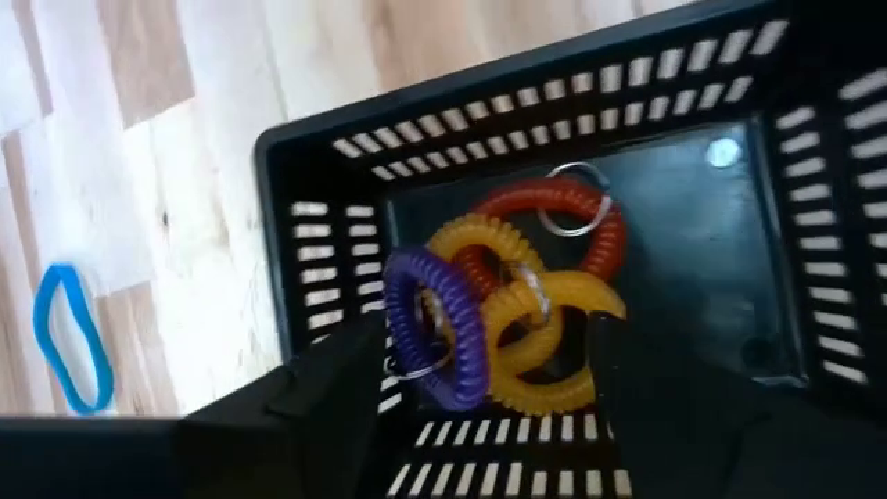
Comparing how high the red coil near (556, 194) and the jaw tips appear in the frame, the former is higher.
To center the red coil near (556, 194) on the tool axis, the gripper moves 1.0 inches right and 0.9 inches up.
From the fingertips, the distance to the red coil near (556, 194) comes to 2.2 inches.
